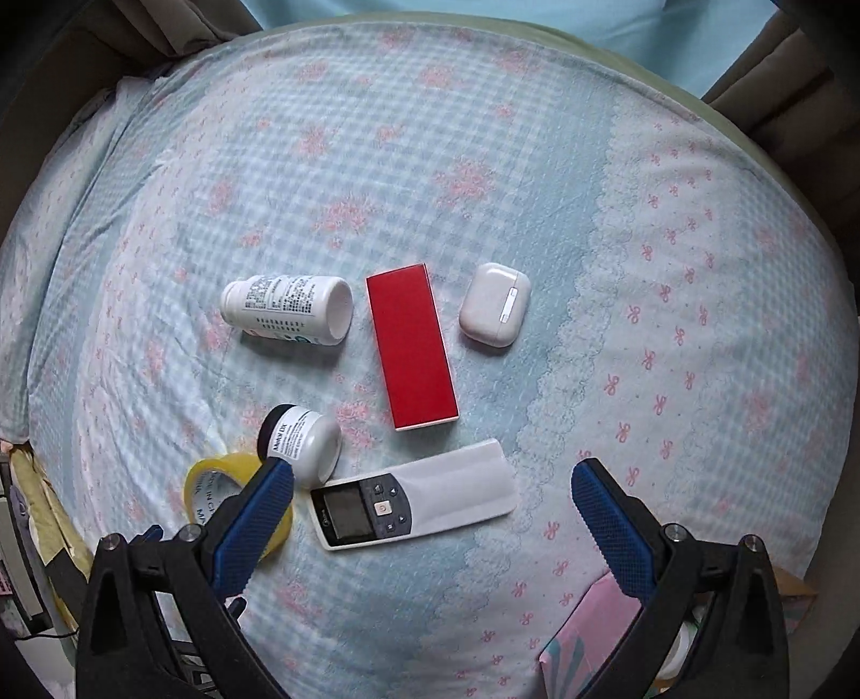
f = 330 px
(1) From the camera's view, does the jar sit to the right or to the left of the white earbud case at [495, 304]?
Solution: Left.
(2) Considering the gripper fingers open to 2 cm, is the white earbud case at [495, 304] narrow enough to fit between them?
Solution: No.
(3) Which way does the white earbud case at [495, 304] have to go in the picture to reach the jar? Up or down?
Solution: Down.
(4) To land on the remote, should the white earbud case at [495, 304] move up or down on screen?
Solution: Down.
